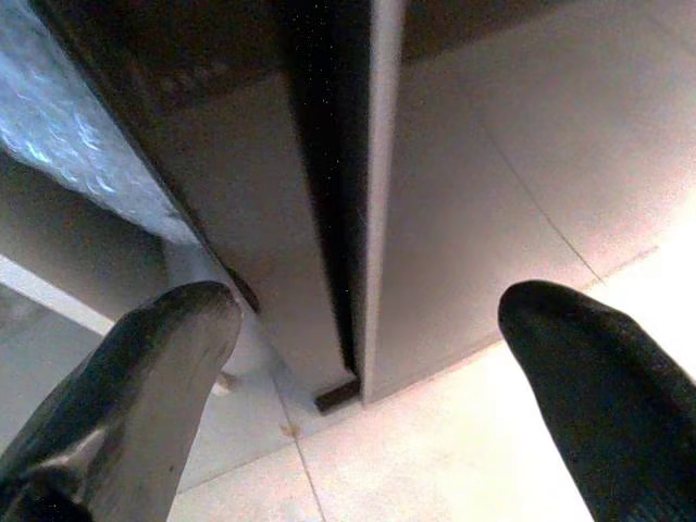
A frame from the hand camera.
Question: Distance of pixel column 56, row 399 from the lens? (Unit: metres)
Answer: 0.060m.

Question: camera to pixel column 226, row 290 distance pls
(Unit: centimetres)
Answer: 10.0cm.

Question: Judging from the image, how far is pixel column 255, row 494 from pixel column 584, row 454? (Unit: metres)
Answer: 0.690m.

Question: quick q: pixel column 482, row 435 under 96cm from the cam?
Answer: Yes.

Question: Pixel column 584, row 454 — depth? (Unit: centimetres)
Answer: 7.6cm.

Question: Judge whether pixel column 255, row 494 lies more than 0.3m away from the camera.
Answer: Yes.

